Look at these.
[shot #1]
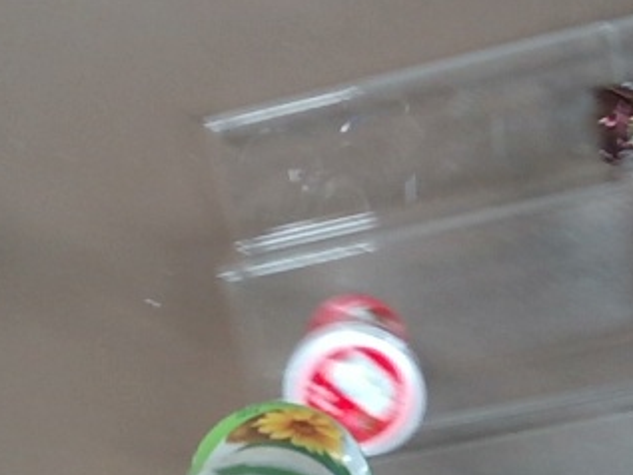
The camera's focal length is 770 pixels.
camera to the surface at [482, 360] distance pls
Roughly 41.3 centimetres
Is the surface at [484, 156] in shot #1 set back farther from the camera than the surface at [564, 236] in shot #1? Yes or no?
Yes
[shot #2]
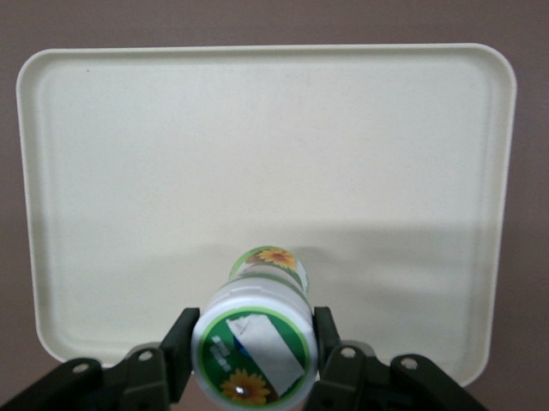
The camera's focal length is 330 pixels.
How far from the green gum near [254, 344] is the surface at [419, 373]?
Roughly 6.2 centimetres
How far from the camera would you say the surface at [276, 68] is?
Roughly 25.9 centimetres
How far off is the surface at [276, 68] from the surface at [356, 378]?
Roughly 23.0 centimetres
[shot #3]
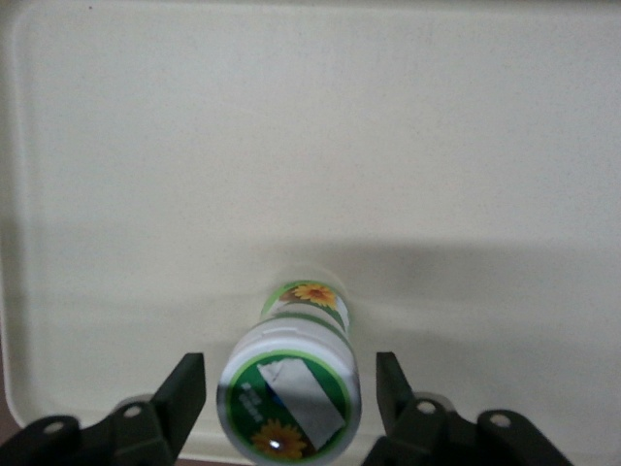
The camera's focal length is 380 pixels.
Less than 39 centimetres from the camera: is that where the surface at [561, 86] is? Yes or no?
Yes
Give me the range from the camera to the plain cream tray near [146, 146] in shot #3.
Roughly 21.0 centimetres
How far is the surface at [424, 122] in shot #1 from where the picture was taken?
Roughly 47.2 centimetres
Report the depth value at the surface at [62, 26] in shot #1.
Roughly 47.9 centimetres
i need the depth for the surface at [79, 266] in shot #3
Roughly 22.3 centimetres
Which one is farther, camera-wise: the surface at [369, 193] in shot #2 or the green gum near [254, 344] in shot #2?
The surface at [369, 193] in shot #2
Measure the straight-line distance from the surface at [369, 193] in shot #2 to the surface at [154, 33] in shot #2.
Roughly 21.5 centimetres
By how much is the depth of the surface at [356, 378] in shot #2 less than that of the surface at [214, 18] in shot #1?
38.2 centimetres
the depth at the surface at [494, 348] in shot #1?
Roughly 41.2 centimetres
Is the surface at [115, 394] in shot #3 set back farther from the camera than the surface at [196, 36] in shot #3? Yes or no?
Yes
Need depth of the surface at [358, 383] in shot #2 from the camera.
Roughly 8.8 centimetres
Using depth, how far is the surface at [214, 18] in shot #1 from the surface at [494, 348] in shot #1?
Roughly 25.3 centimetres
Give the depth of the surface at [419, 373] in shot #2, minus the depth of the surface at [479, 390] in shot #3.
-12.6 centimetres
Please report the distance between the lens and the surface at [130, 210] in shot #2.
Roughly 28.3 centimetres
